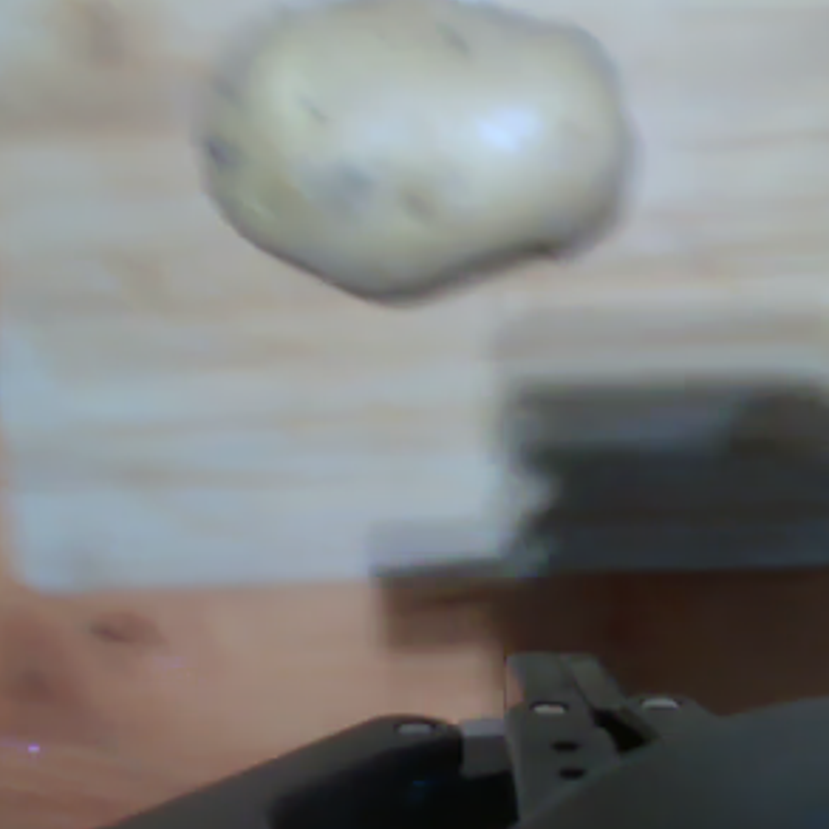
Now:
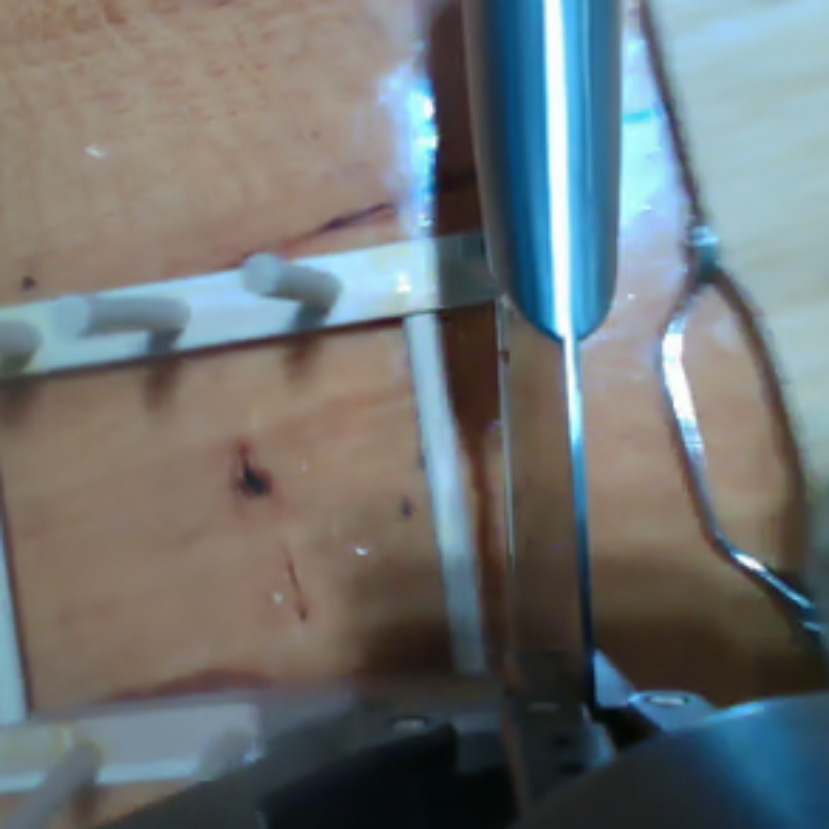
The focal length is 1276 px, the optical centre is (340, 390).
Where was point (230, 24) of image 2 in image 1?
out of view
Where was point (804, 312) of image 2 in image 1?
out of view
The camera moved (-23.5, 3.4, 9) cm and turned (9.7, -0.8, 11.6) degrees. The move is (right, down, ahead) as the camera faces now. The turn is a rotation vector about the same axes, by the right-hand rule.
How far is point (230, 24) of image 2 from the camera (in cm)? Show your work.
Same point in image 1: out of view, so can't triangulate
Depth ≈ 36.1 cm
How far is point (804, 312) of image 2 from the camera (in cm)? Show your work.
Same point in image 1: out of view, so can't triangulate
Depth ≈ 33.2 cm
